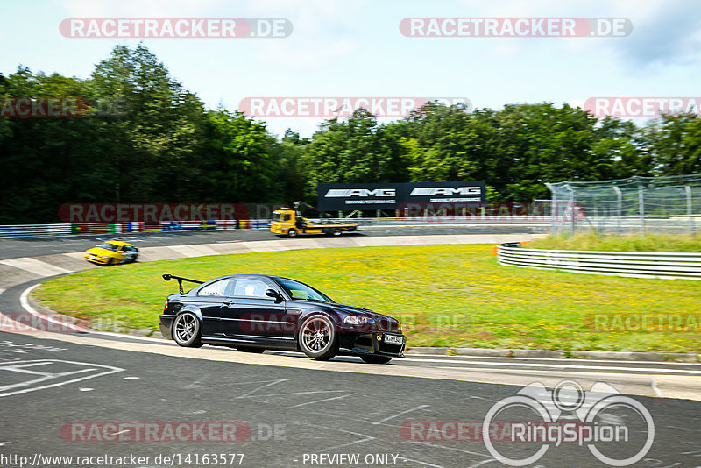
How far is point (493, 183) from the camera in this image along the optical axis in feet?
242

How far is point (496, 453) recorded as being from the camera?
505 centimetres

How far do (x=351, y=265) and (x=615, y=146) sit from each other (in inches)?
2127

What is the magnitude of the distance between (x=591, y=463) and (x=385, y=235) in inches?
1562

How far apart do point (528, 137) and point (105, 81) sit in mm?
48507

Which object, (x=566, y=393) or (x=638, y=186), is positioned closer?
(x=566, y=393)

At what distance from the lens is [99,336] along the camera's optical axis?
13.0 metres

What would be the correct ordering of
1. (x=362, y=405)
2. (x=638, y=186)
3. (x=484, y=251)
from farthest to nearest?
(x=484, y=251) > (x=638, y=186) > (x=362, y=405)

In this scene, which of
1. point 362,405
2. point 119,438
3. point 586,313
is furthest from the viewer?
point 586,313

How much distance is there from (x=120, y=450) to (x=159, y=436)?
1.43ft

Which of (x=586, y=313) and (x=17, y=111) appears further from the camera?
(x=17, y=111)

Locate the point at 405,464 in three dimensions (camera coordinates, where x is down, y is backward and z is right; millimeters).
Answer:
(1840, -4770, 436)

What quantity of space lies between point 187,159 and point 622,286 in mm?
53089

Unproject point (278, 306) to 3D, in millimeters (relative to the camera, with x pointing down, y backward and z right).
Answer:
(1236, -10234, -1236)

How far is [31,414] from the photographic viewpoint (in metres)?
6.09

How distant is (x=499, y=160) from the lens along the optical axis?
74.1m

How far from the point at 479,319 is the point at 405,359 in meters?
3.80

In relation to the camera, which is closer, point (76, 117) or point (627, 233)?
point (627, 233)

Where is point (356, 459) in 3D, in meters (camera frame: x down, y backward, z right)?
(1.83, -4.86, 0.05)

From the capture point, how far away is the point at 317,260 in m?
29.7

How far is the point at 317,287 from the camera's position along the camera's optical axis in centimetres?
1986

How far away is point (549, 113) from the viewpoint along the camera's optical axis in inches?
2933

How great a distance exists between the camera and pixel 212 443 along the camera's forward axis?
525cm
